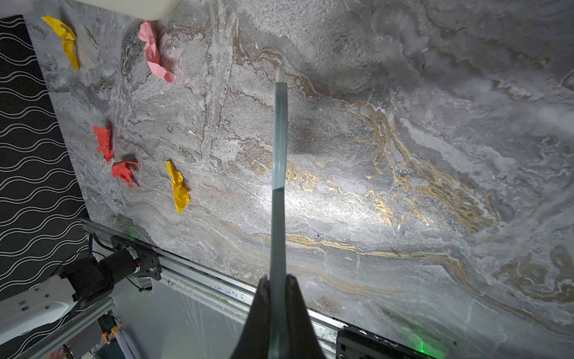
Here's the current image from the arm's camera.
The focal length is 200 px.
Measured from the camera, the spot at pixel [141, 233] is 0.48 metres away.
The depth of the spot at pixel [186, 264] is 0.42 metres.
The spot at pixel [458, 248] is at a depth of 0.19 metres.
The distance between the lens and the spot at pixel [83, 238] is 0.66 metres.
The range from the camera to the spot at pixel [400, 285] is 0.22 metres.
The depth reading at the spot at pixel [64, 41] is 0.39 metres.
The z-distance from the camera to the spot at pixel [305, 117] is 0.23 metres.
